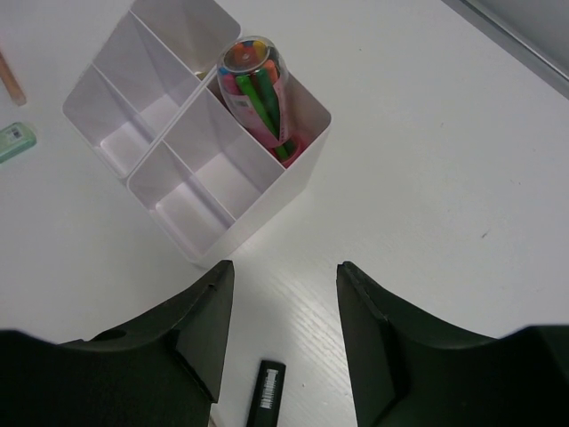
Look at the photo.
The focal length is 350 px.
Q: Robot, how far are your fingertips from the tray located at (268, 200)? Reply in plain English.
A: Right now, the tray located at (268, 200) is 5.7 inches from the gripper tips.
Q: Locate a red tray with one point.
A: I don't see a red tray.
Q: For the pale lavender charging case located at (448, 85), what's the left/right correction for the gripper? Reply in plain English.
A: I can't find the pale lavender charging case in this picture.
